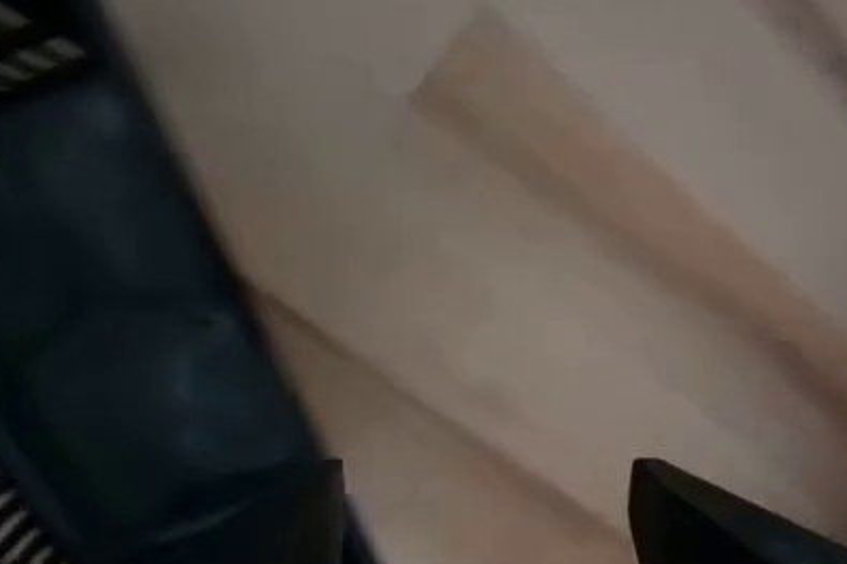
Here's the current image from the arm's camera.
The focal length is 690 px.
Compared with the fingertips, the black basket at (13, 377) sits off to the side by 0.124 m to the left.
